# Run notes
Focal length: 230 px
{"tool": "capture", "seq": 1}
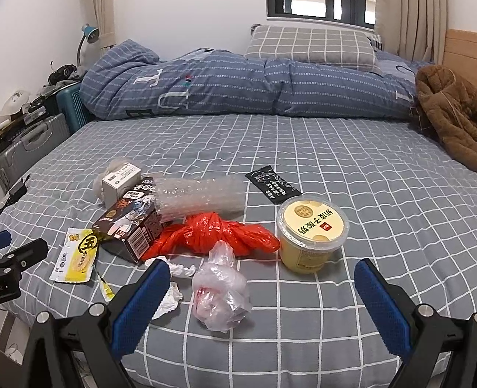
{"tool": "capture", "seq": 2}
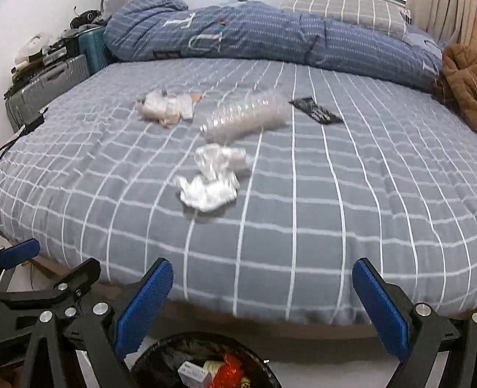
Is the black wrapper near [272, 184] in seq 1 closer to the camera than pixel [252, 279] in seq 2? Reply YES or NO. NO
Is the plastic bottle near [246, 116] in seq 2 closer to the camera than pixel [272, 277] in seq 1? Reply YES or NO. NO
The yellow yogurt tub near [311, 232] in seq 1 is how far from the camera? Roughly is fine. 24 cm
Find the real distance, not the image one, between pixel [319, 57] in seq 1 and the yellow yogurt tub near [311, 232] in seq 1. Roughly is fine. 88 cm
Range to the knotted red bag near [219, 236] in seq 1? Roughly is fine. 28 cm
